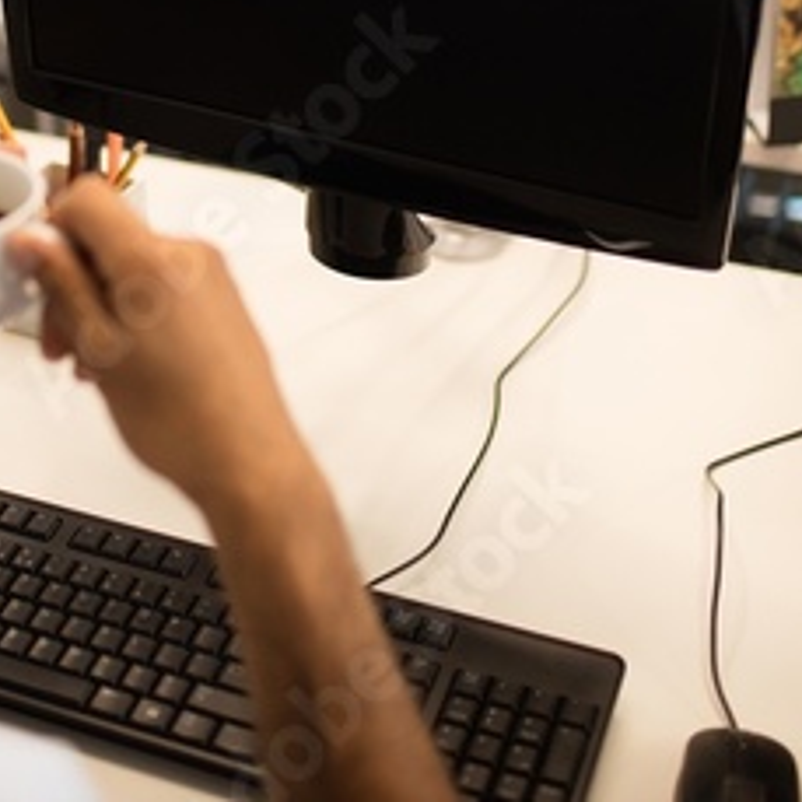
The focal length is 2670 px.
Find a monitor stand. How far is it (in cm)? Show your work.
Position in the image: (365, 236)
Opposite edges: (309, 215), (425, 257)
Size in pixels = √((425 − 309)² + (257 − 215)²) = 123 px
True size ≈ 7.4 cm
Distance = focal length × true size ÷ size in pixels = 2670 × 7.4 ÷ 123 = 160.6 cm
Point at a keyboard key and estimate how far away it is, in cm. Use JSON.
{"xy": [5, 670], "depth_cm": 138.6}
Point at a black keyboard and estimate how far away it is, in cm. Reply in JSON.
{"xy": [169, 639], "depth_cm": 139.6}
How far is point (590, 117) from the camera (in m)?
1.419
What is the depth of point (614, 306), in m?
1.708
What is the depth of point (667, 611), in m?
1.447
